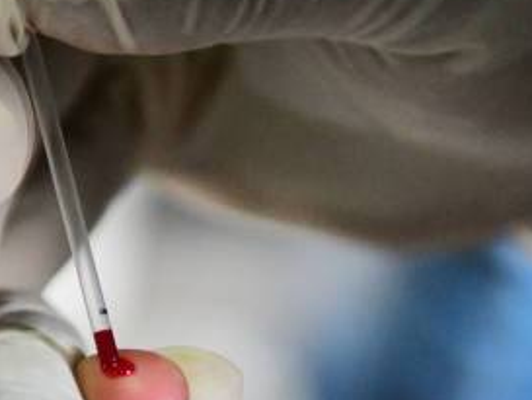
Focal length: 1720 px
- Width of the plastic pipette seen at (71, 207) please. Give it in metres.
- Looks like 0.002 metres.
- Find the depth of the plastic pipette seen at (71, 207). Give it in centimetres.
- About 22.3 centimetres from the camera.
